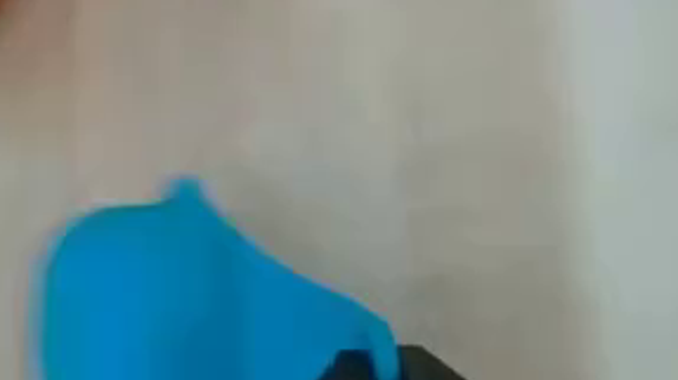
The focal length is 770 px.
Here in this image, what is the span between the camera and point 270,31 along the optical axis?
0.718 feet

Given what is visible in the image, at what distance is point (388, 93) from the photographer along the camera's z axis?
0.213 metres

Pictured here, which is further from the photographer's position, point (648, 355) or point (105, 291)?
point (648, 355)

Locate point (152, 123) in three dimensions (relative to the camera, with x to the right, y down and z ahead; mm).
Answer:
(-54, -19, 218)

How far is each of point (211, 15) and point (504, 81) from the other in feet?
0.277

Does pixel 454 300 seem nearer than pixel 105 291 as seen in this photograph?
No

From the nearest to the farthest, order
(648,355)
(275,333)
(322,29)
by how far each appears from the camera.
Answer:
(275,333) → (648,355) → (322,29)

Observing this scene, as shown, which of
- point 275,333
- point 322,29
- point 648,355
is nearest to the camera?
point 275,333

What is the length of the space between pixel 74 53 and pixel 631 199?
161mm

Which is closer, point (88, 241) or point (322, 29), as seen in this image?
point (88, 241)

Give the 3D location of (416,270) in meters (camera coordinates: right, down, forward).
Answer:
(0.020, 0.022, 0.205)

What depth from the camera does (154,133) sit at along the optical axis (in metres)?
0.218

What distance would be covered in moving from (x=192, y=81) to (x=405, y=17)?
62mm

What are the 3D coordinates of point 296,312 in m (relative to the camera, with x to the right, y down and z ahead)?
(-0.008, 0.022, 0.135)

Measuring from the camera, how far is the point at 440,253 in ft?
0.674

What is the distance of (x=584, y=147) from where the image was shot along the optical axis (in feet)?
0.676

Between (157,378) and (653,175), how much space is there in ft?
0.446

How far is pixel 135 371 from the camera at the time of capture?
152 mm

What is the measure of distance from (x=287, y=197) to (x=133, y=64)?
6.0 cm

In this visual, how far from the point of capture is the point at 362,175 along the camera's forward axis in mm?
211

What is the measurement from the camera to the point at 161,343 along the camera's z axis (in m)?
0.152

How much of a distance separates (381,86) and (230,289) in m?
0.084

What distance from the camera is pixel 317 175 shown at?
212 millimetres
